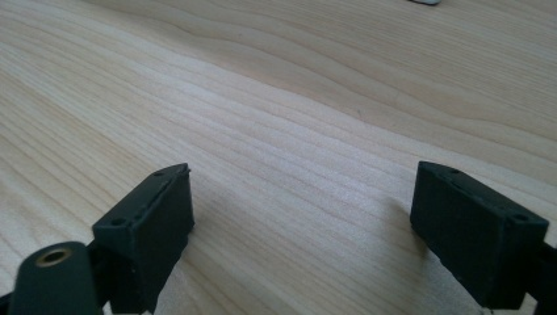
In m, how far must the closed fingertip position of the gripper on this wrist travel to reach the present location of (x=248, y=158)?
0.022

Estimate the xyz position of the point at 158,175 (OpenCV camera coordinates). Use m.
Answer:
(-0.033, 0.005, 0.079)

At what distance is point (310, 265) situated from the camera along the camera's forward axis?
95mm

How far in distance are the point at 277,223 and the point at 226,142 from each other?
1.58 inches

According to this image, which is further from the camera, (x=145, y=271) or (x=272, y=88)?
(x=272, y=88)

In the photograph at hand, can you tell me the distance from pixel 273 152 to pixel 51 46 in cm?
13.1

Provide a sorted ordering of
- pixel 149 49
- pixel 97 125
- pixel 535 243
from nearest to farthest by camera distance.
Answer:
pixel 535 243 → pixel 97 125 → pixel 149 49

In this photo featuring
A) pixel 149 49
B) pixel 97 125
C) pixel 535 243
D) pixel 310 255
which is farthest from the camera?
pixel 149 49

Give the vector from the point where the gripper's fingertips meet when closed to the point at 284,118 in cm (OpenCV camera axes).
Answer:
(-0.6, -2.3, 1.2)

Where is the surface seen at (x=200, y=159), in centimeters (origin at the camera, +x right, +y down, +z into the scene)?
(-3.1, 0.1, 11.5)

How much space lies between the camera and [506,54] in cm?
14.4

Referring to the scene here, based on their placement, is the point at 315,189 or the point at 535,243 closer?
the point at 535,243

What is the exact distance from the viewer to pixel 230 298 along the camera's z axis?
0.090 m

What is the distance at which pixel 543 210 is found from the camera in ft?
0.343

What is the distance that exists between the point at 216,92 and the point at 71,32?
9.3cm

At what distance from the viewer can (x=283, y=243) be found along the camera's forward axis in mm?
99

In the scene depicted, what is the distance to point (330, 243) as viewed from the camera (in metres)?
0.099

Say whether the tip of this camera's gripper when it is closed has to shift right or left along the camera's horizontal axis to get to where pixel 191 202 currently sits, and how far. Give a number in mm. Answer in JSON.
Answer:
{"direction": "left", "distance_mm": 38}

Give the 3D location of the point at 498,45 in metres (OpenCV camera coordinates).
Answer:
(0.115, -0.059, 0.148)

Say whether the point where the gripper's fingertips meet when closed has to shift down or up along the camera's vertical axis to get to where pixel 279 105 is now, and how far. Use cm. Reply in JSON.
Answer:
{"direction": "up", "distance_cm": 3.0}

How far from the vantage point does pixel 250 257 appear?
96 mm

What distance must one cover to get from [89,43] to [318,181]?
13.8 cm

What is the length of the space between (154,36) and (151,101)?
0.149ft

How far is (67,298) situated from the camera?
0.151ft

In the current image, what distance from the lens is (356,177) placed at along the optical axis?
11.1 centimetres

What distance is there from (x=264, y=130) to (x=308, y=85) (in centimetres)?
3.2

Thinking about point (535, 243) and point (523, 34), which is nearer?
point (535, 243)
